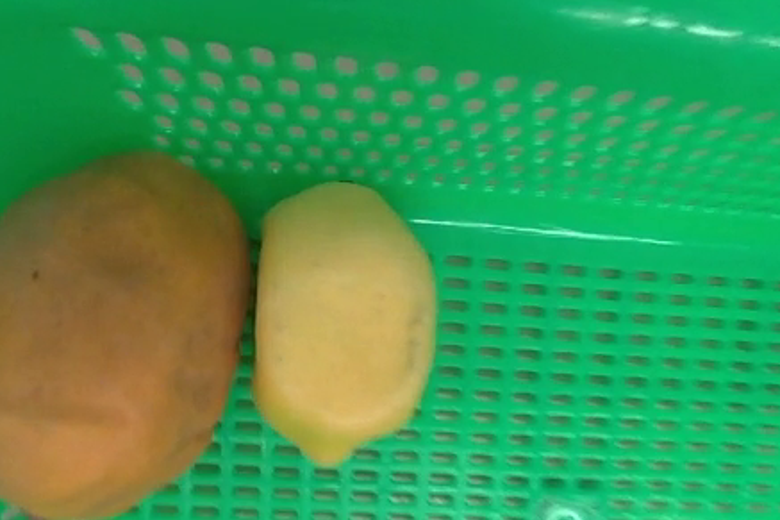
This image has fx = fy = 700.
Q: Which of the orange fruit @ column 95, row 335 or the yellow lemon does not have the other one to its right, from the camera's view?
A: The yellow lemon.
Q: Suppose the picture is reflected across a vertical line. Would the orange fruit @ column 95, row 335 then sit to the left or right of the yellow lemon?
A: Right.
